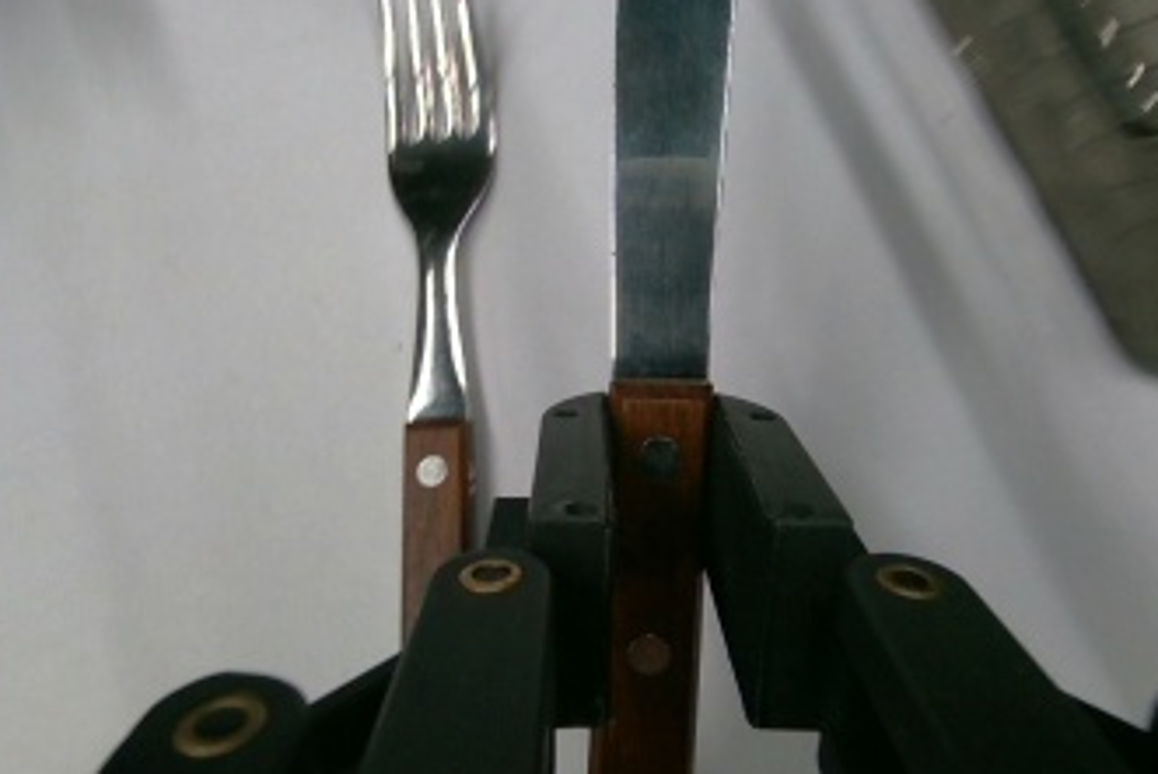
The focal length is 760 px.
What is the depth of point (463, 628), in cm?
6.2
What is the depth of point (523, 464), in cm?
15.2
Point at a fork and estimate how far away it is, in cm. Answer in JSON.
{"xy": [439, 96], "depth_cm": 17.2}
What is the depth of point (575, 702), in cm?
7.3
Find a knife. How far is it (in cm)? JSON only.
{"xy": [659, 558], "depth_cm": 8.9}
